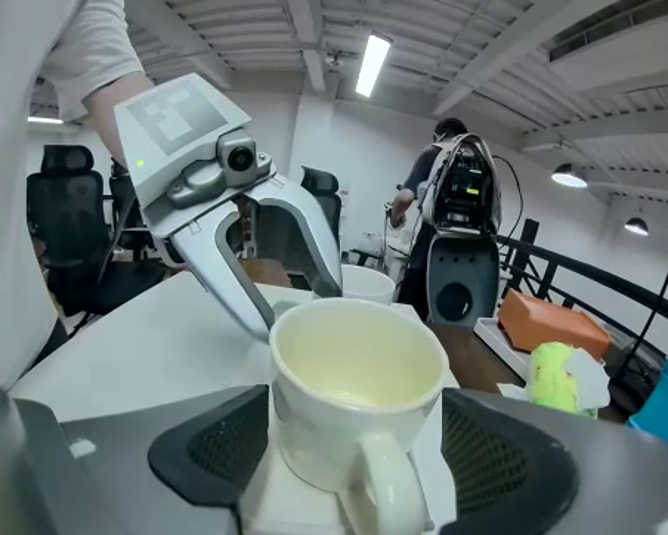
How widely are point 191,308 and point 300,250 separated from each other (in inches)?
13.01

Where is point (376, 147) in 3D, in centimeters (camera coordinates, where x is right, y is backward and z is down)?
(66.8, -340.8, -199.5)

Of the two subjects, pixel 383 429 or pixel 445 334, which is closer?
pixel 383 429

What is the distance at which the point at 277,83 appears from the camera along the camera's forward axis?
3123 mm

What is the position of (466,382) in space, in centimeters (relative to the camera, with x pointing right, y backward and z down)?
(21.0, -29.4, 18.3)

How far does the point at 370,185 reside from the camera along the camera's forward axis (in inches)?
141.66

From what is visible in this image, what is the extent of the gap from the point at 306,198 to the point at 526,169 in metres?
4.878

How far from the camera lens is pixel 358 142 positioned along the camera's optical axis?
11.199 feet

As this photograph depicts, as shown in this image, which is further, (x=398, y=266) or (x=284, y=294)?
(x=398, y=266)

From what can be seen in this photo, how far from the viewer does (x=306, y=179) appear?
1.434m

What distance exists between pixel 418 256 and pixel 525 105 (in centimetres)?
350.7

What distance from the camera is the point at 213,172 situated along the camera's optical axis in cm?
13.3

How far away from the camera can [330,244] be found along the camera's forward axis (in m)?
0.163

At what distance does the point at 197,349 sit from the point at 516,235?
4.691 metres

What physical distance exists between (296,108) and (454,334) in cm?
403.9

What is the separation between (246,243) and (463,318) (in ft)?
2.564

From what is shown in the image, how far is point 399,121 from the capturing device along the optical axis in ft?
10.621

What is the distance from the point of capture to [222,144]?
5.00 inches

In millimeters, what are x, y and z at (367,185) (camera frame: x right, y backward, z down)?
(543, -3601, -1380)

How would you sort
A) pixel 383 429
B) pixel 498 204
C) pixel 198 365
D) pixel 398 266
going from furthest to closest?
pixel 398 266, pixel 498 204, pixel 198 365, pixel 383 429

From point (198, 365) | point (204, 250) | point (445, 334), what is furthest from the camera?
point (445, 334)

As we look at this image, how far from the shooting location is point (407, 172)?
11.406 ft

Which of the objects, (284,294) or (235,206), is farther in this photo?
(284,294)
